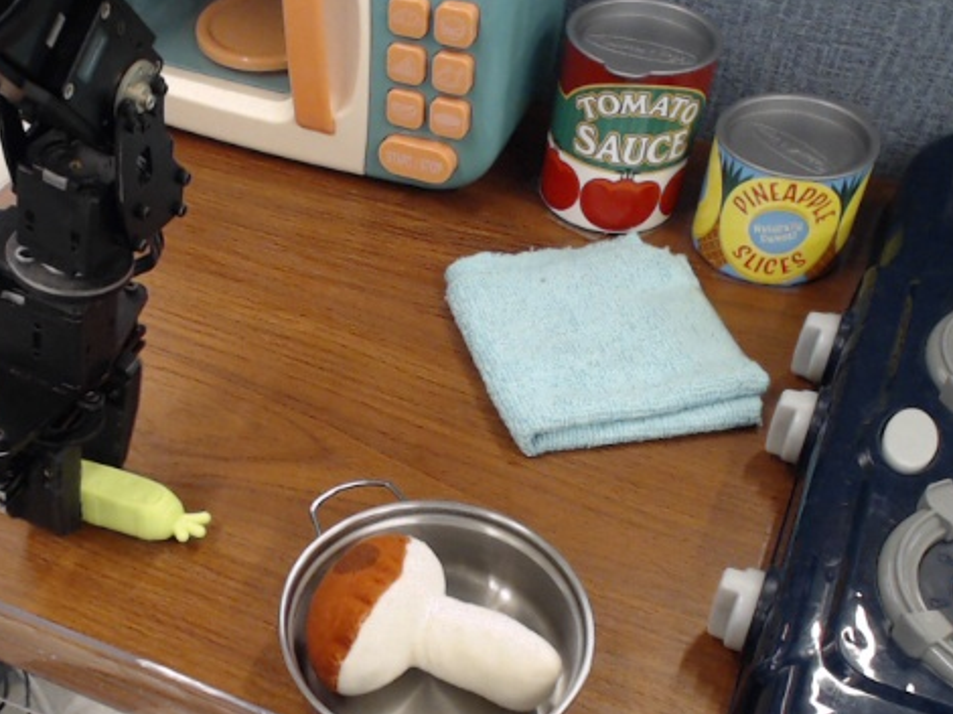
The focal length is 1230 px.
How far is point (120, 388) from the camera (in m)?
0.453
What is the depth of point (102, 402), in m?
0.467
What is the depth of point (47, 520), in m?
0.435
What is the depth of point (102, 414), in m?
0.466
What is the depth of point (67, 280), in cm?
38.2
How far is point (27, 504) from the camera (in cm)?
44.4
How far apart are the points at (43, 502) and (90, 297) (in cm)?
9.2
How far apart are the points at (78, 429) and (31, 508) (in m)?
0.044
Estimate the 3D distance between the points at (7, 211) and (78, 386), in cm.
6.1
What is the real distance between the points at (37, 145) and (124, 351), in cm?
9.9
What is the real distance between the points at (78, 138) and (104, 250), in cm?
4.7
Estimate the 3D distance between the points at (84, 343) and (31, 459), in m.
0.044
